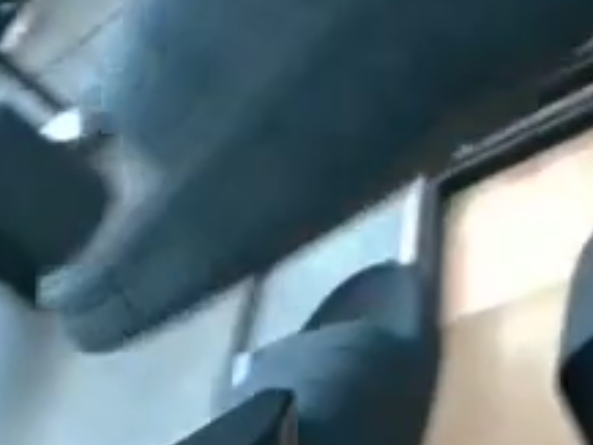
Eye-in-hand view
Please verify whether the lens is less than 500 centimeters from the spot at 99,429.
Yep.
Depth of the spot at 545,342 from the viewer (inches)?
Around 15.2 inches.
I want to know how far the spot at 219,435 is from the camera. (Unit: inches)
Around 3.6 inches.
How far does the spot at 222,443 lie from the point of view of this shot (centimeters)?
Somewhere near 8.9 centimeters.
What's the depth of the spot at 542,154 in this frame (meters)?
About 0.704 meters.
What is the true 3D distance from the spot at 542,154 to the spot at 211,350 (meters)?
I'd say 2.036 meters.
